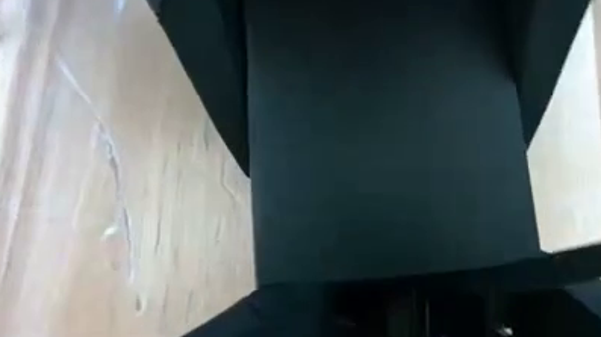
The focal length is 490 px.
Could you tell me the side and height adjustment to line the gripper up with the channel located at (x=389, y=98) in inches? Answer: Left 0.2 inches, up 1.6 inches
